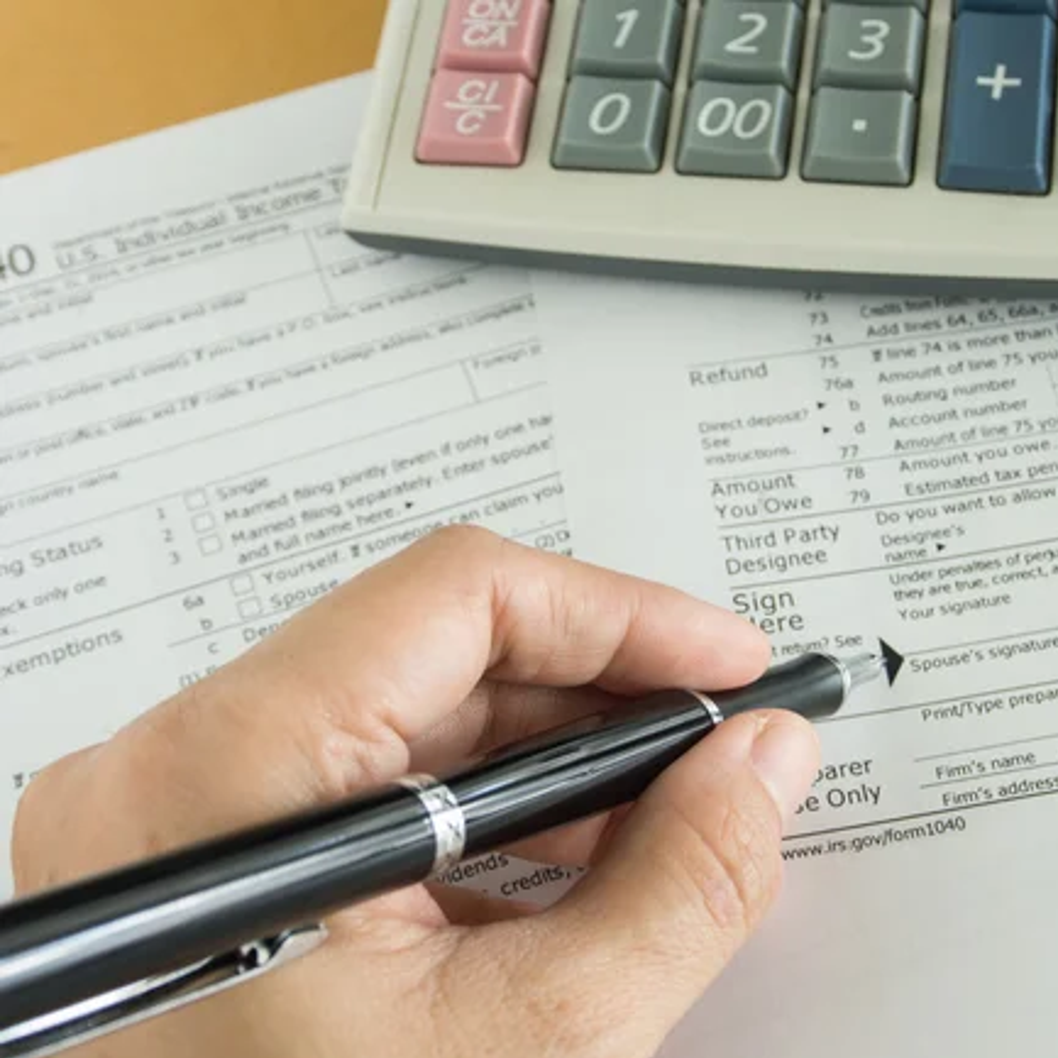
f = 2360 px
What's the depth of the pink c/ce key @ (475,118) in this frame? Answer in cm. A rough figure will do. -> Approximately 37 centimetres.
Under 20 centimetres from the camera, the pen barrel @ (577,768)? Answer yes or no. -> No.
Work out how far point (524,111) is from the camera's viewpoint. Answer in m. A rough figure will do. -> 0.37 metres, roughly.
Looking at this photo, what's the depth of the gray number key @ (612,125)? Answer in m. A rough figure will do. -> Approximately 0.37 metres.
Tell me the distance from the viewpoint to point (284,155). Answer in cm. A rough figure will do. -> About 39 centimetres from the camera.
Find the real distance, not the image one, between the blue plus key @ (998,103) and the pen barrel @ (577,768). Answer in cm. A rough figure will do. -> Approximately 13 centimetres.
